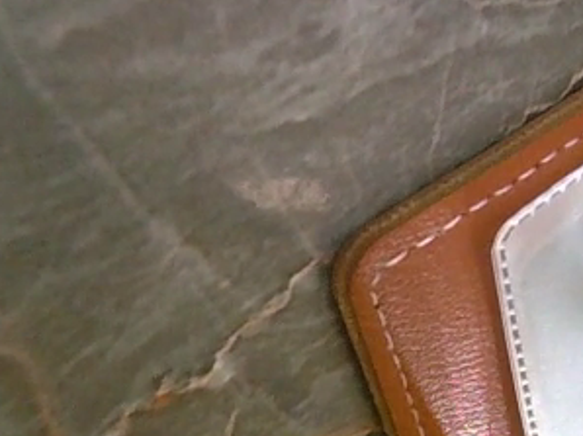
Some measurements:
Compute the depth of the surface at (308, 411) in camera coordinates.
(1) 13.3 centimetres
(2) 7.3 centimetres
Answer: 2
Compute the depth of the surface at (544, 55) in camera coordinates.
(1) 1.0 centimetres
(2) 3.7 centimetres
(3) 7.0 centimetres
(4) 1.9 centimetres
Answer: 3
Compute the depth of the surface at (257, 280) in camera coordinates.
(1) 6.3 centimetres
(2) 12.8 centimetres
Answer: 1
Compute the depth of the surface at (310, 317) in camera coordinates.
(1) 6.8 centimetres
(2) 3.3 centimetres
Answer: 1
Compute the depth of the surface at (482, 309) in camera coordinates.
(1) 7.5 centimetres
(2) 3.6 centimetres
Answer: 1
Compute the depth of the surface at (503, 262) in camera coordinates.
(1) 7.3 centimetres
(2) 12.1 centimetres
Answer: 1
